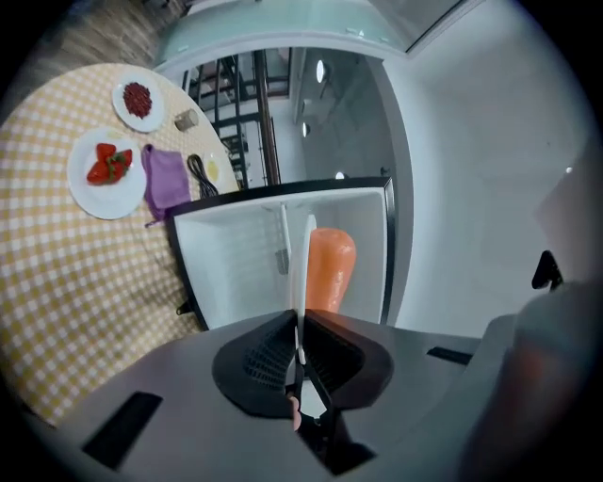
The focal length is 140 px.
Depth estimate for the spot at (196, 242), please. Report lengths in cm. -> It's roughly 25.0 centimetres from the lens.
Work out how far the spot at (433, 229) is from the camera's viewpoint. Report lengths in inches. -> It's about 40.7 inches away.
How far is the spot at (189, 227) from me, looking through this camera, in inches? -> Depth: 9.0 inches.
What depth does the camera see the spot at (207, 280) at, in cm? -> Its depth is about 27.2 centimetres.
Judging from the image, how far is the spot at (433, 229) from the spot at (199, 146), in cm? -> Close to 168.0 centimetres.
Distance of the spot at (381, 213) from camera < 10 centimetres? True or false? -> false
